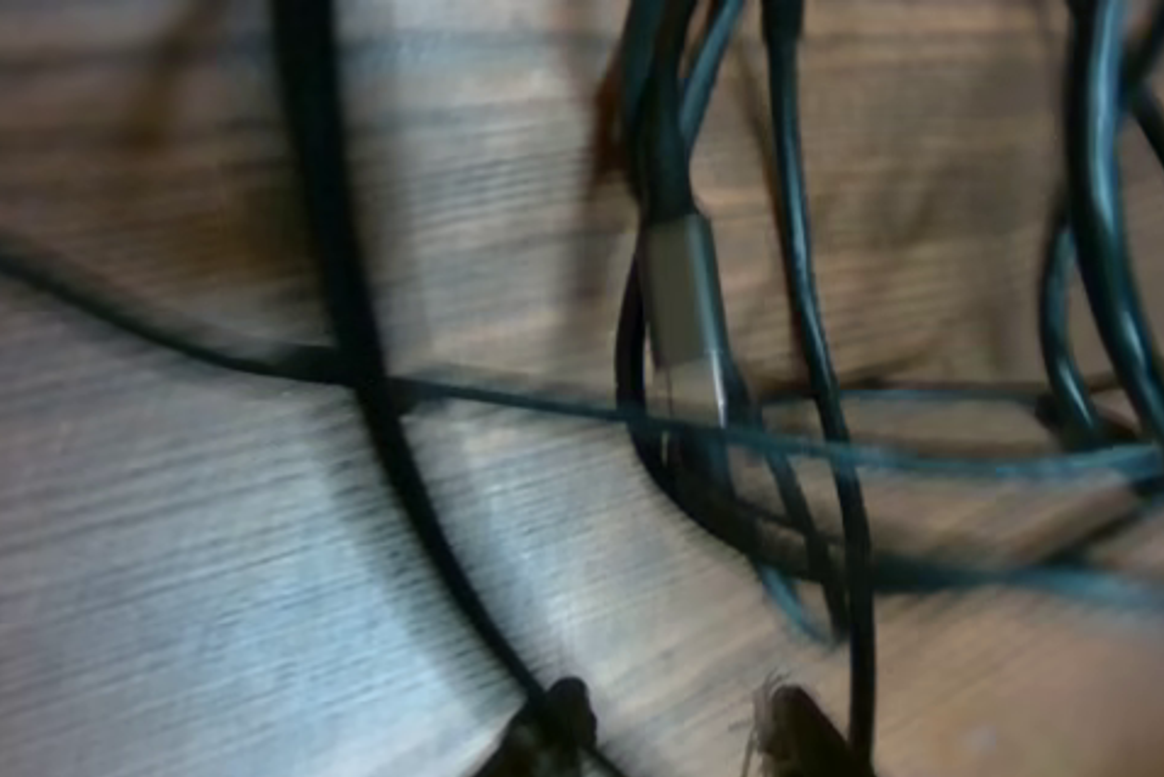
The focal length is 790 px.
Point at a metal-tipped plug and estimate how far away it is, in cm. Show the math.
Position in the image: (680, 283)
Endpoints: (671, 220), (700, 415)
Span in the image = √((700 - 671)² + (415 - 220)²) = 197 px
Actual span ≈ 3.6 cm
Distance from the camera = focal length × actual span / span in the image = 790 × 3.6 / 197 = 14.4 cm
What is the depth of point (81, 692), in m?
0.128
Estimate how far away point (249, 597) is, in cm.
13.5
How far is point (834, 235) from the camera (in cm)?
16.3
